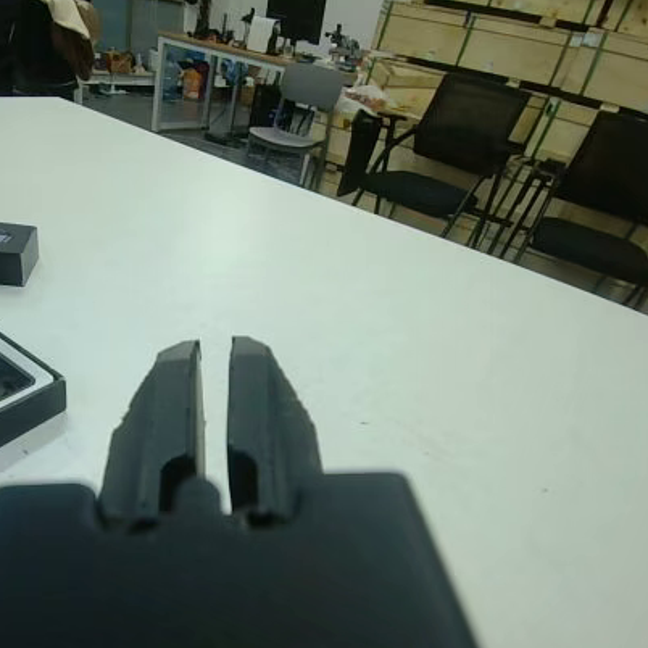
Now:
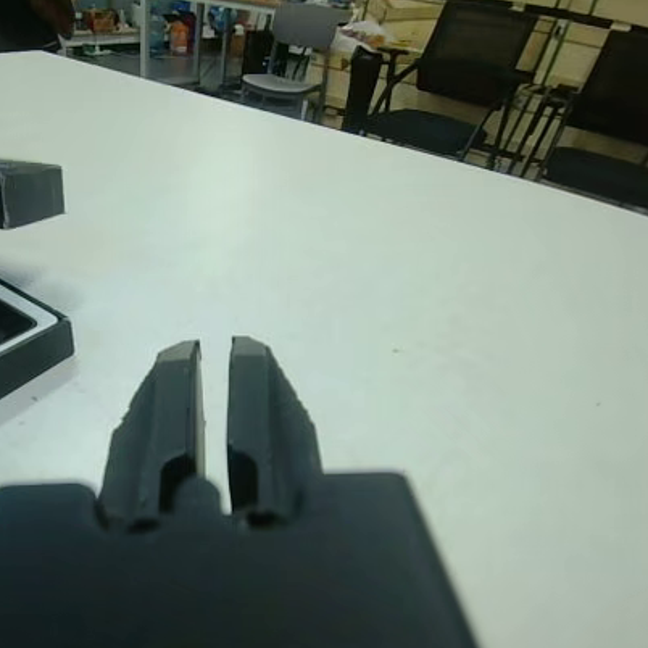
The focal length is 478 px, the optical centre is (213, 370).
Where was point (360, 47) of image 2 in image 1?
[362, 110]
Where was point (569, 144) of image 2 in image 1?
[556, 215]
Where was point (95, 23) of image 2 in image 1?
[113, 64]
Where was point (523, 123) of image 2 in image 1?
[512, 192]
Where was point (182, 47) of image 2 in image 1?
[194, 93]
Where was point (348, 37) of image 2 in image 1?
[352, 100]
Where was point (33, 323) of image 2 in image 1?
[31, 380]
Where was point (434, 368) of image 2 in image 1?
[398, 444]
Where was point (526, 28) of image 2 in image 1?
[519, 103]
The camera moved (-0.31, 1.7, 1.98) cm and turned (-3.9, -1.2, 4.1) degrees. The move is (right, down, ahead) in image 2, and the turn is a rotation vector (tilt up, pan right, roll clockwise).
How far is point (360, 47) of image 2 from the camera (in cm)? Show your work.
Match in image 1: (362, 110)
Lens distortion: small
Without the rotation = (362, 110) rotated by (3.9, 1.2, -4.1) degrees = (358, 53)
Disparity in y = 53 - 47 = 6 px, too small to triangulate
Depth: about 201.8 cm
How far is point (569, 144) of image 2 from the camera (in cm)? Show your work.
Match in image 1: (556, 215)
Lens distortion: small
Without the rotation = (556, 215) rotated by (3.9, 1.2, -4.1) degrees = (567, 150)
Disparity in y = 150 - 144 = 6 px, too small to triangulate
Depth: about 197.8 cm
